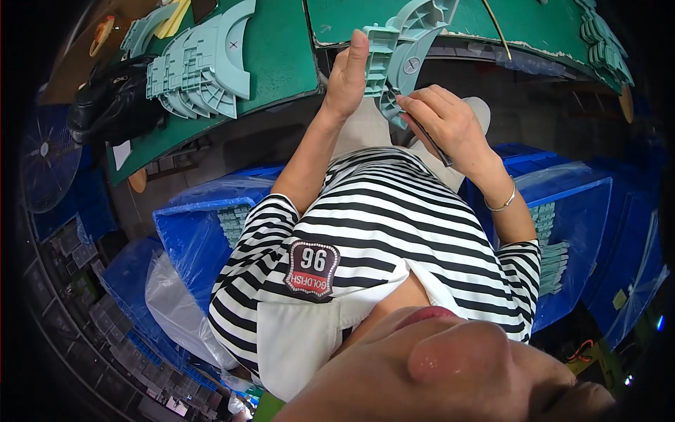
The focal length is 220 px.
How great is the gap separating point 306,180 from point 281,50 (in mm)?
269

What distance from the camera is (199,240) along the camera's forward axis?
0.77 meters

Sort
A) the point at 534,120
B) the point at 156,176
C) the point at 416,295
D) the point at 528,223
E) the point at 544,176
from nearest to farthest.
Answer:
the point at 416,295 < the point at 528,223 < the point at 544,176 < the point at 534,120 < the point at 156,176

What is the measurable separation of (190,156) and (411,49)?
1623 millimetres

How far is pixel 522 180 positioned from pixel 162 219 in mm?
1223

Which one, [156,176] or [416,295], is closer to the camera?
[416,295]

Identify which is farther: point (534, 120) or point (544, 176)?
point (534, 120)

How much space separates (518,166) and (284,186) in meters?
0.84

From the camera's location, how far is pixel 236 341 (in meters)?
0.15

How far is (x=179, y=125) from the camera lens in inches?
15.63

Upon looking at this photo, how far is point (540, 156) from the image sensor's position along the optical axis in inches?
23.64

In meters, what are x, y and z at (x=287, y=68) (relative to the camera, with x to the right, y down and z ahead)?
(-0.109, -0.277, 0.330)

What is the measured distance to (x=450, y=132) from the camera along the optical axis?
0.20 metres

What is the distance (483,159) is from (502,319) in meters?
0.19

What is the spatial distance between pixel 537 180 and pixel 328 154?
60.2cm

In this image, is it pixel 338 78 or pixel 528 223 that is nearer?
pixel 338 78

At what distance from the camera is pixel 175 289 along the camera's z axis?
114.7cm

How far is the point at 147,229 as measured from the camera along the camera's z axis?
4.586ft

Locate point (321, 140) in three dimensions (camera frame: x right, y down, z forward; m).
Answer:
(-0.032, -0.099, 0.280)

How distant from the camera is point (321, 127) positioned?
0.858 feet

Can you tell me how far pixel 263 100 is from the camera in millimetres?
361

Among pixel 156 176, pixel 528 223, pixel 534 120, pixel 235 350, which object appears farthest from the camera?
pixel 156 176

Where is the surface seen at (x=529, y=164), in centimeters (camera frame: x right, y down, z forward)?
(73.4, -19.8, 60.7)
